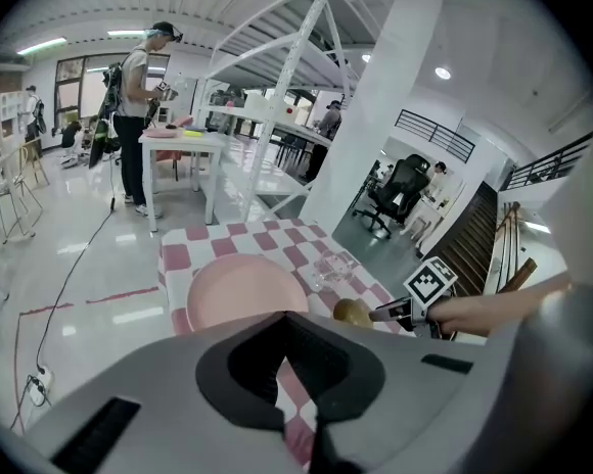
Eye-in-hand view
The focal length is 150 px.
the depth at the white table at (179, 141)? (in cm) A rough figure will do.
About 75 centimetres.
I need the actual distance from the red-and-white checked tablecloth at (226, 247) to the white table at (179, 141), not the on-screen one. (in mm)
That's roughly 930 millimetres.
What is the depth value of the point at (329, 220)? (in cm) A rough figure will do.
Around 112 centimetres.
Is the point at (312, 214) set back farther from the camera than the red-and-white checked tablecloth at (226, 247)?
yes
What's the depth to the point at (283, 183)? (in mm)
I'd estimate 1159 millimetres.
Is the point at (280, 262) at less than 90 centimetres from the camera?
yes
